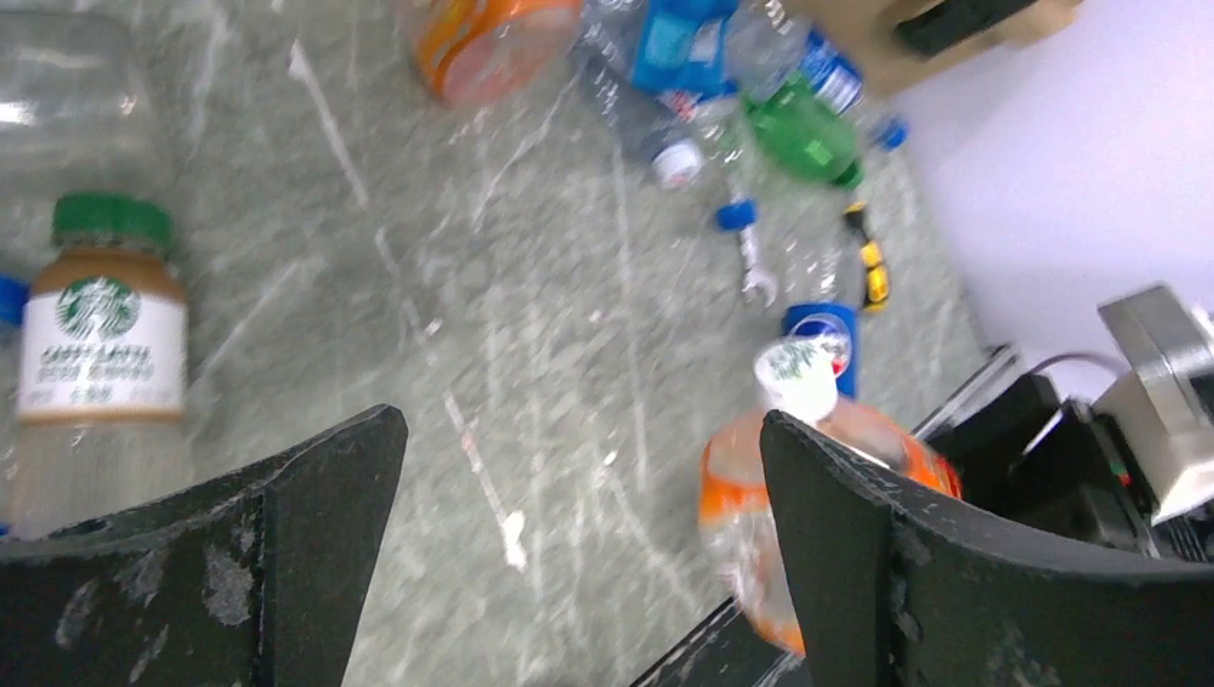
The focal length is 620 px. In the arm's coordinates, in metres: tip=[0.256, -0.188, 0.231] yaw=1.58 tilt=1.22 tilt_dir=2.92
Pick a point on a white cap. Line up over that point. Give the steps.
White cap: at (680, 161)
Spot straight below the gripper: (370, 467)
Error right in the picture ~ 0.170 m
Error up in the picture ~ 0.213 m
Picture right, in the arm's axes = (cos(yaw), sin(yaw)) = (cos(1.58), sin(1.58)) = (-0.009, 1.000)
Picture up, in the arm's axes = (-sin(yaw), cos(yaw)) = (-1.000, -0.009)
Move = error right * picture right + error up * picture up = 0.170 * (-0.009, 1.000) + 0.213 * (-1.000, -0.009) = (-0.215, 0.168) m
Target = tip + move = (0.256, -0.188) + (-0.215, 0.168) = (0.041, -0.020) m
Length of the move = sqrt((-0.215)**2 + 0.168**2) = 0.273 m
Lined up already (within 0.02 m)? 0.273 >= 0.02, so no
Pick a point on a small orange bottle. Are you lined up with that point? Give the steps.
Small orange bottle: at (487, 42)
Spot straight below the gripper: (370, 467)
Error right in the picture ~ 0.016 m
Error up in the picture ~ 0.215 m
Picture right, in the arm's axes = (cos(yaw), sin(yaw)) = (cos(1.58), sin(1.58)) = (-0.009, 1.000)
Picture up, in the arm's axes = (-sin(yaw), cos(yaw)) = (-1.000, -0.009)
Move = error right * picture right + error up * picture up = 0.016 * (-0.009, 1.000) + 0.215 * (-1.000, -0.009) = (-0.215, 0.014) m
Target = tip + move = (0.256, -0.188) + (-0.215, 0.014) = (0.041, -0.174) m
Length of the move = sqrt((-0.215)**2 + 0.014**2) = 0.215 m
Lined up (within 0.02 m)? 0.215 >= 0.02, so no
